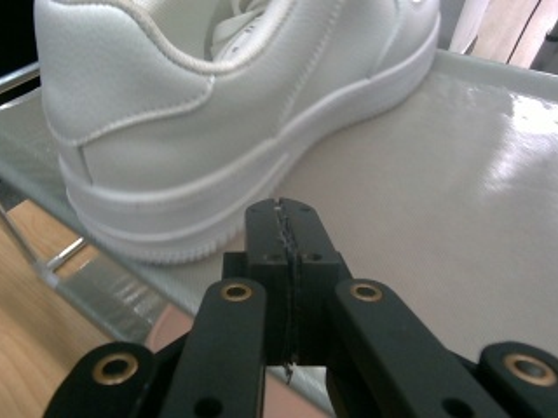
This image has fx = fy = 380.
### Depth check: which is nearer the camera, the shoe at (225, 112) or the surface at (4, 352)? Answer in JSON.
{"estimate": "shoe at (225, 112)"}

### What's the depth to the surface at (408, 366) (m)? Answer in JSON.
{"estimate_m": 0.055}

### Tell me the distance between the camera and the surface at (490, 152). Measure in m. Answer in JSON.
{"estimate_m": 0.218}

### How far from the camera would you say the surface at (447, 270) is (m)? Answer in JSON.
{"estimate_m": 0.164}

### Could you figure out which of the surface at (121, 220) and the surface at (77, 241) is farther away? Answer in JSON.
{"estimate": "surface at (77, 241)"}

